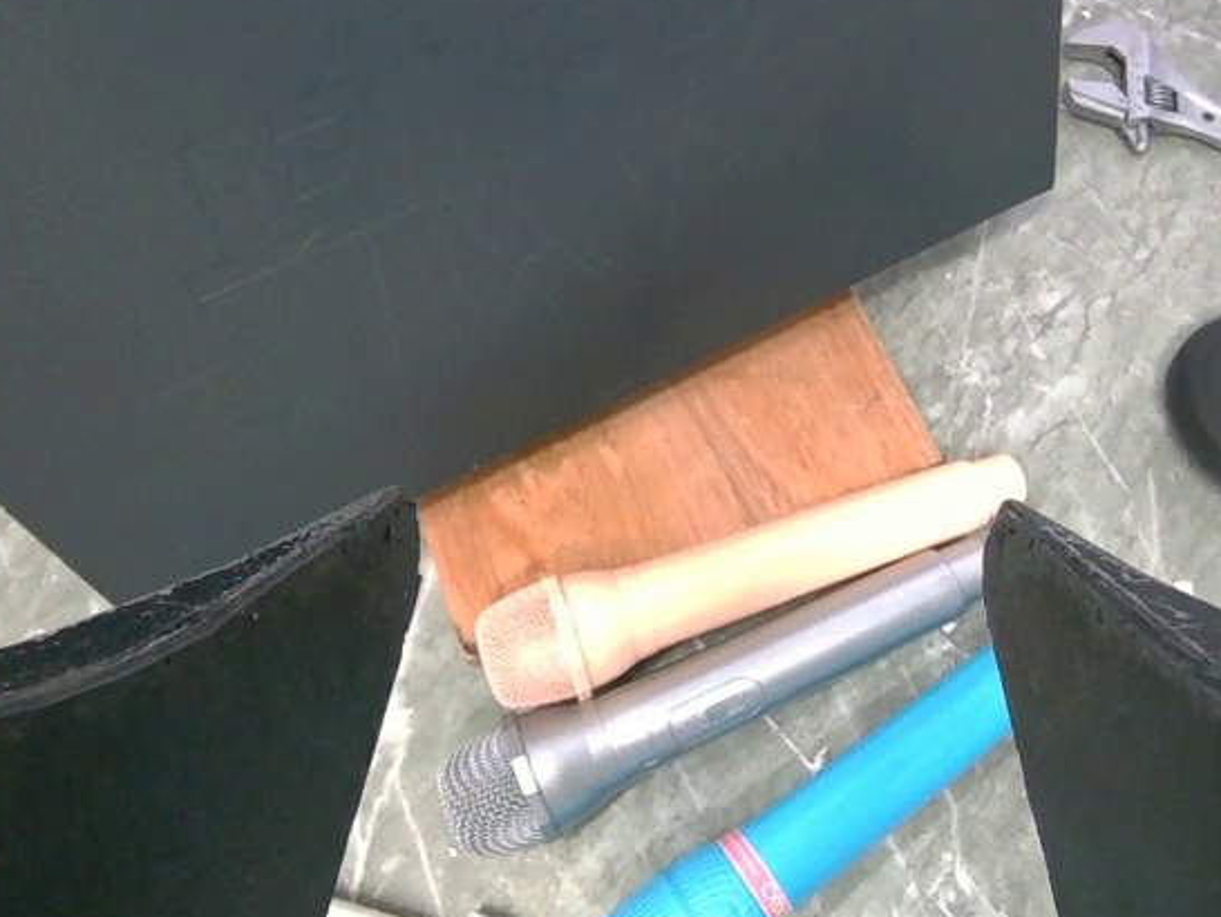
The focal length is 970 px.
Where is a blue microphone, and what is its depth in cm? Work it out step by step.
Location: (732, 889)
Endpoints: (797, 792), (849, 867)
Apparent size = sqrt((849 - 797)^2 + (867 - 792)^2) = 91 px
Physical size ≈ 3.3 cm
Depth = focal length * physical size / apparent size = 970 * 3.3 / 91 = 35.2 cm
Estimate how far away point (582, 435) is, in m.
0.429
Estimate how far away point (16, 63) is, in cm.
25.0
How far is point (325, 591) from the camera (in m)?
0.114
